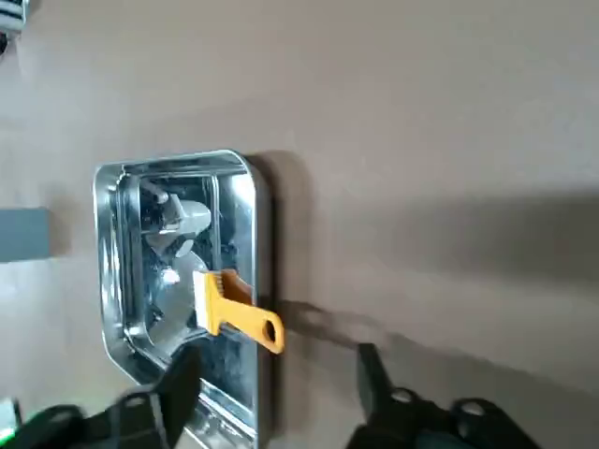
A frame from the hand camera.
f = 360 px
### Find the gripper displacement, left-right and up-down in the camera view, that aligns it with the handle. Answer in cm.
left: 1.7 cm, up: 0.1 cm

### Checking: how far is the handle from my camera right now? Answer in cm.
19.1 cm

